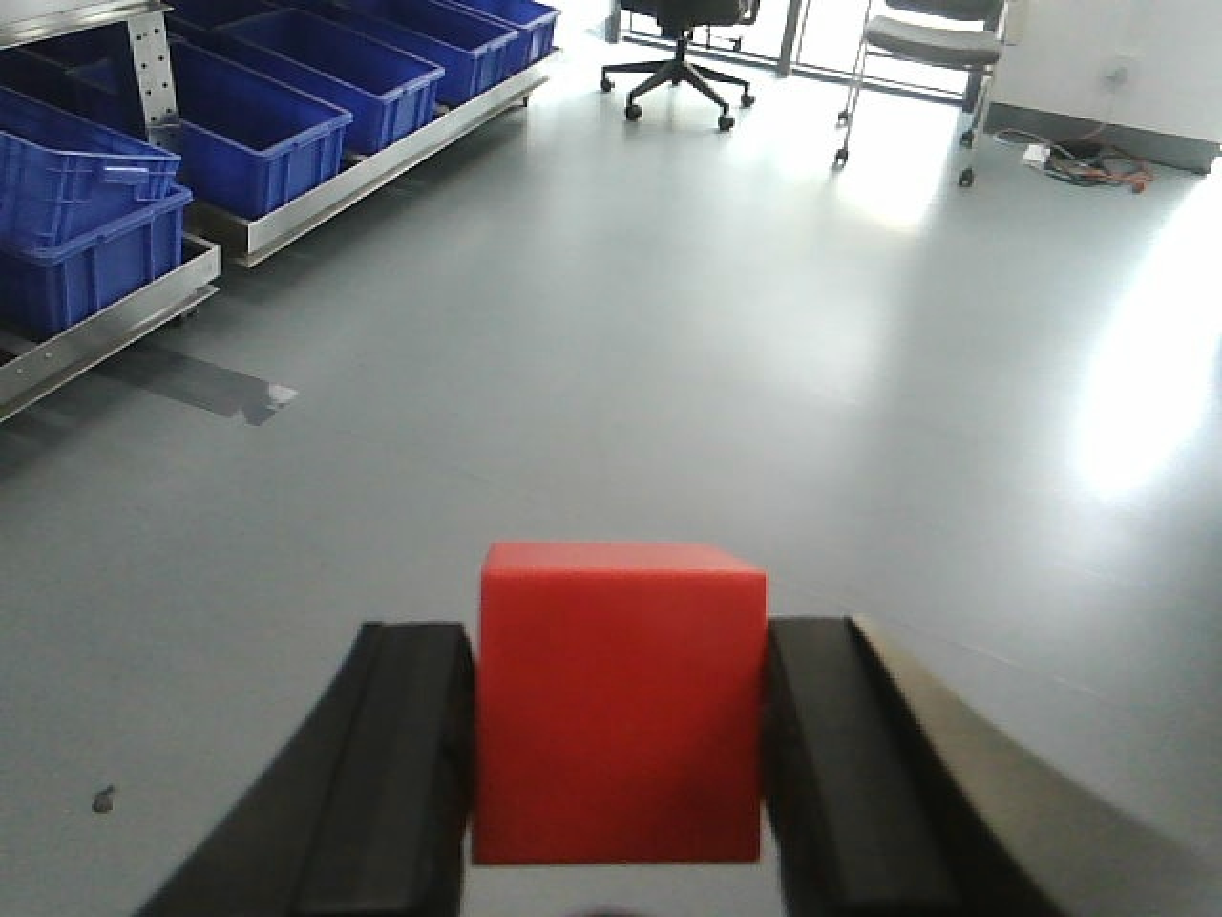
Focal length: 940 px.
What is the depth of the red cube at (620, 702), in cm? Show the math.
Real size ≈ 3.7 cm
Edges: (617, 861), (623, 546)
Size in the image = √((623 - 617)² + (861 - 546)²) = 315 px
Depth = focal length · real size / size in the image = 940 · 3.7 / 315 = 11.0 cm
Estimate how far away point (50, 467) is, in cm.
164.6
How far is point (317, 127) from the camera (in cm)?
206.0
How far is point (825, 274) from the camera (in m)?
2.601
